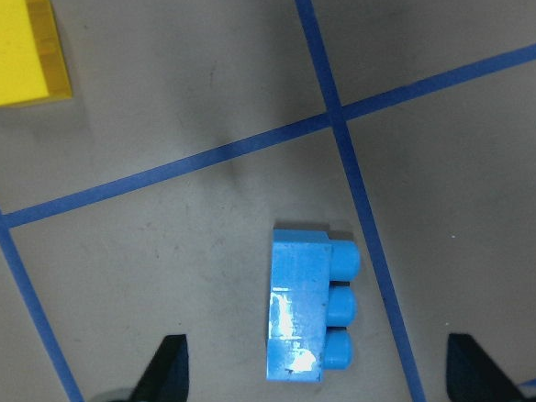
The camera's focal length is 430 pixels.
### from the fingertips, is the light-blue block at column 309, row 306 under 50 millimetres away
No.

